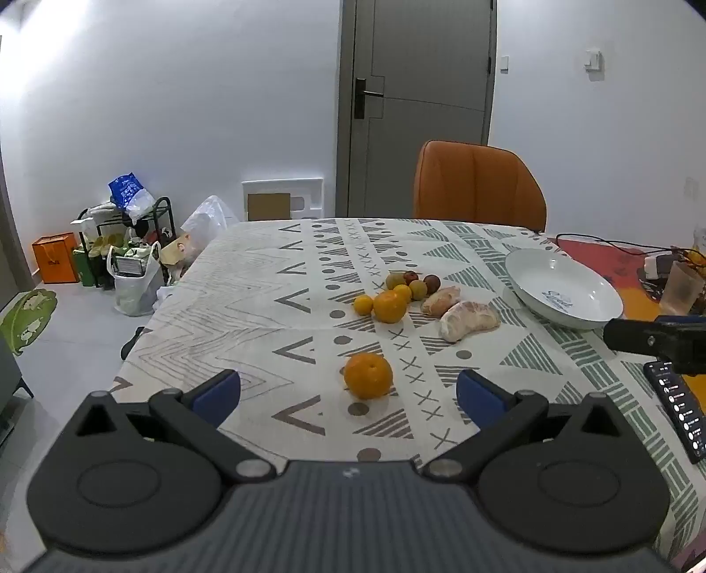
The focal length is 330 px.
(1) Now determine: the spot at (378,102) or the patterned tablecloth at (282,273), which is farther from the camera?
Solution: the spot at (378,102)
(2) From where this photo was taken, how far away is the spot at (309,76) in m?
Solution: about 1.463 meters
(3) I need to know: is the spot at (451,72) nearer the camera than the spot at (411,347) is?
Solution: no
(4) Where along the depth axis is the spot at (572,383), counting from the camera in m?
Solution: about 0.294 meters
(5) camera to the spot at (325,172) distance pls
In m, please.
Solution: about 1.763 meters
